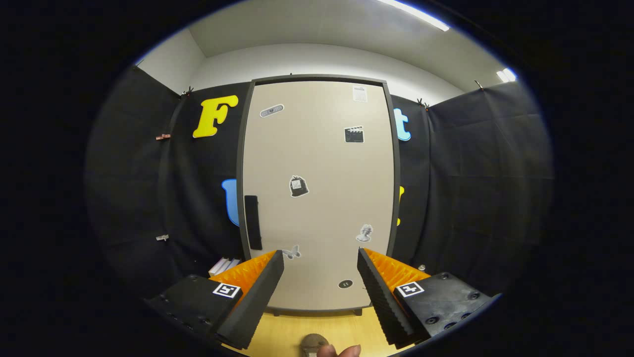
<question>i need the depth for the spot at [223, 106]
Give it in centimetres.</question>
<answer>75.0 centimetres</answer>
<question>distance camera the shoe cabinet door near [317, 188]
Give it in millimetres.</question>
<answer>352 millimetres</answer>
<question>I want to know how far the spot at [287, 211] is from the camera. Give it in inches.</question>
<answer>14.0 inches</answer>
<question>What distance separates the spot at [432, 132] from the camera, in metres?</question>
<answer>0.977 metres</answer>
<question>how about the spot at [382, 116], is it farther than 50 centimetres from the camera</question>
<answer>no</answer>
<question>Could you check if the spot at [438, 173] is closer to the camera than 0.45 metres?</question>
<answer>no</answer>
